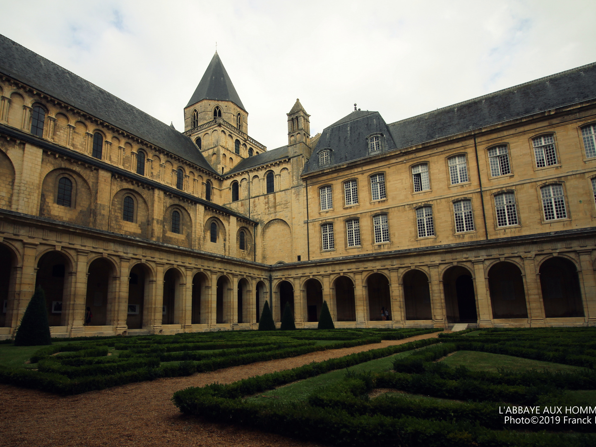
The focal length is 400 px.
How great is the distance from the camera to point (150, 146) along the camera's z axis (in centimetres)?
3227

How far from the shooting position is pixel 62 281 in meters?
22.6

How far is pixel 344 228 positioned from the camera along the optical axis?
32.6 meters

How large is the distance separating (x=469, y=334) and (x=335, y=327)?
1384 centimetres

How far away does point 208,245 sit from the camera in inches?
1269

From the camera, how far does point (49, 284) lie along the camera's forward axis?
21.9 metres

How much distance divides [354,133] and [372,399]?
105 feet

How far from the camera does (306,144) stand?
37424 millimetres

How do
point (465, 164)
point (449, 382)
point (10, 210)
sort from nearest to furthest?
1. point (449, 382)
2. point (10, 210)
3. point (465, 164)

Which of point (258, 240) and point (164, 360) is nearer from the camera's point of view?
point (164, 360)

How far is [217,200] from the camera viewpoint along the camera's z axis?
132 ft

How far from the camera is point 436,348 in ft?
37.3

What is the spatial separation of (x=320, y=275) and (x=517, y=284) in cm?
1365

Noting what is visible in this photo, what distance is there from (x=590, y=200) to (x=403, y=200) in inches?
442

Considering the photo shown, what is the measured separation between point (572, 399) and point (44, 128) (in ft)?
95.9

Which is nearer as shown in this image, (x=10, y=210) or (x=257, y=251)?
(x=10, y=210)

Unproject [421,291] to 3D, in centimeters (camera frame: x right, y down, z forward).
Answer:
(923, 510, 3018)

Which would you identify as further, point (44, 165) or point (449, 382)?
point (44, 165)

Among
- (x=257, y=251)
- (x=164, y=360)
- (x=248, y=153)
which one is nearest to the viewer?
(x=164, y=360)

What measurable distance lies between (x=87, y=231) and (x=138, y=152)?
43.7 ft

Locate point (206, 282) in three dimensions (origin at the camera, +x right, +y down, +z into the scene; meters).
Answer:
(-6.34, 4.10, 27.26)

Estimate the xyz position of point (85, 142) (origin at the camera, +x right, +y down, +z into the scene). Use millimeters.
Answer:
(-14885, -5682, 27284)

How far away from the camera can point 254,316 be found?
105ft
